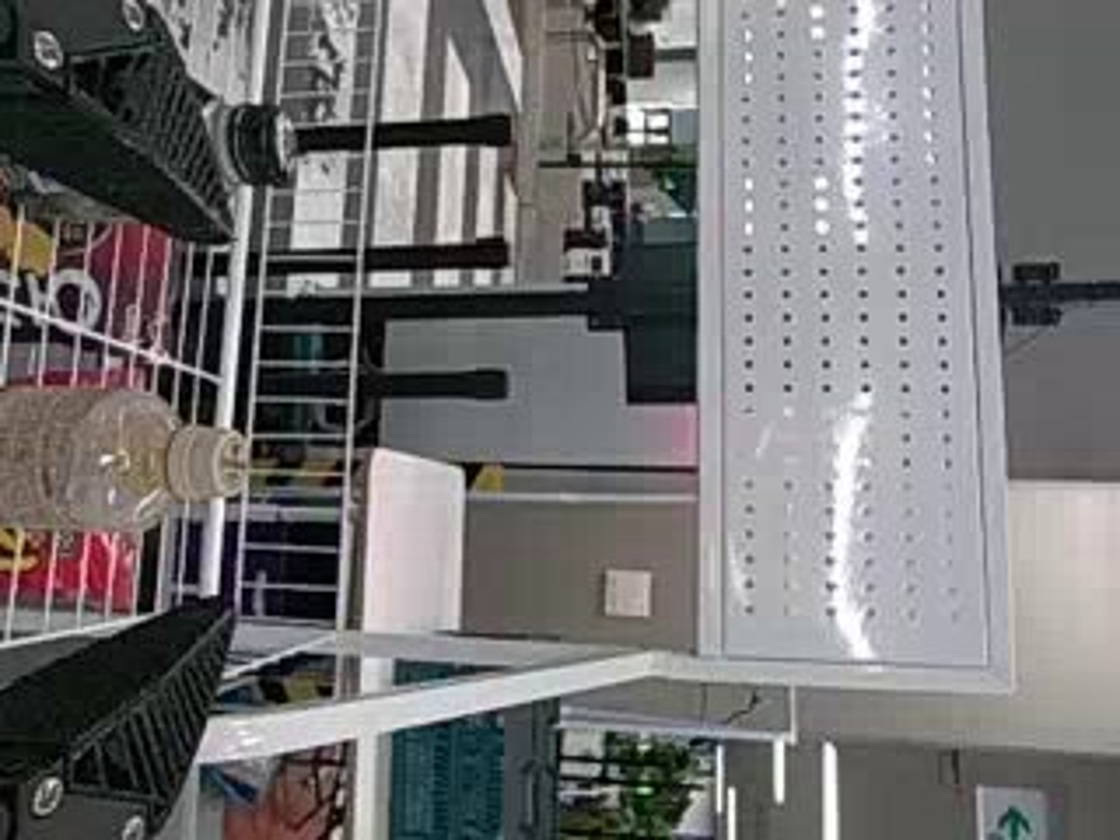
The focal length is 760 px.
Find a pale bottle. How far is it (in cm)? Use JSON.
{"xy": [47, 456], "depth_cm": 28.8}
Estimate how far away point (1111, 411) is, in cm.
239.9
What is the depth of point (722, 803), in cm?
304.7
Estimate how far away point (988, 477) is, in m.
0.467
